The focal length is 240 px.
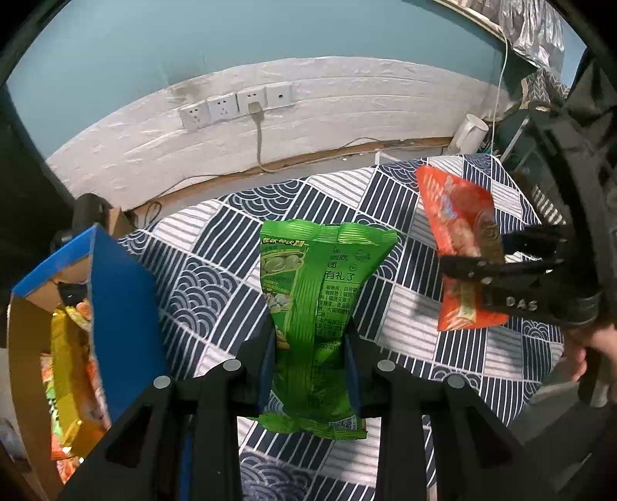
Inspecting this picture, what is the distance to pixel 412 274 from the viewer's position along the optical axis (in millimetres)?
263

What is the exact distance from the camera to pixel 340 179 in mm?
294

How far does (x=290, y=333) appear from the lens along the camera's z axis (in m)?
0.102

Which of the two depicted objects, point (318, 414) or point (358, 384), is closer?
point (358, 384)

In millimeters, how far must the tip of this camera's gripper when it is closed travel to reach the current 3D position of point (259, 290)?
114

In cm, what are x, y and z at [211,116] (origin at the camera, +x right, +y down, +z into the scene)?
(-27.8, -41.6, 55.4)

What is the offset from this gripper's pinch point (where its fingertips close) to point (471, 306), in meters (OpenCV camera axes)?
(0.130, 0.003, 0.022)

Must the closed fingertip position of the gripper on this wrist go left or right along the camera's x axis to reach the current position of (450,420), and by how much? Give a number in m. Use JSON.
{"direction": "right", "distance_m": 0.043}

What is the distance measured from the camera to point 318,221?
0.903 feet

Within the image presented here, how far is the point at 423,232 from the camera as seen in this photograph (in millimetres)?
287

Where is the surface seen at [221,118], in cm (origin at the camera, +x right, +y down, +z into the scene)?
(-25.2, -41.6, 57.6)

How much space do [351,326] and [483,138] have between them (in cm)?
118.5

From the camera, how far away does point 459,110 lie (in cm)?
77.5

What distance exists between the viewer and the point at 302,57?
19.00 inches

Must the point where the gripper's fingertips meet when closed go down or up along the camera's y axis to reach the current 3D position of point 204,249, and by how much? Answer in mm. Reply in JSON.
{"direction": "up", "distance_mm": 45}

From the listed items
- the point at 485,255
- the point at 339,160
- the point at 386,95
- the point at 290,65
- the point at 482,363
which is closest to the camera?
the point at 485,255

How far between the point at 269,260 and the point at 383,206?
0.761ft

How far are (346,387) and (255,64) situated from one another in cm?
70.5

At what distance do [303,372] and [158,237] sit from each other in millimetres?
249

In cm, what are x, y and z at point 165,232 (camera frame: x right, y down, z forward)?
(-17.5, -3.4, 25.4)

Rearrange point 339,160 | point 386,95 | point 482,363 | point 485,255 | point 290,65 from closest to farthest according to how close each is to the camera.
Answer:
1. point 485,255
2. point 482,363
3. point 290,65
4. point 386,95
5. point 339,160

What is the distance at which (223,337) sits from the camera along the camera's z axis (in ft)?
0.661

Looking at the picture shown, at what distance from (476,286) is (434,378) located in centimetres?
11.6

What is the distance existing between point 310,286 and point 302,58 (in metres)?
0.689

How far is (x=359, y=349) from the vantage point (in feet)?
0.289

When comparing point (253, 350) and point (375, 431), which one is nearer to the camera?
point (253, 350)

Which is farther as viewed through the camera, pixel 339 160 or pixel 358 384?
pixel 339 160
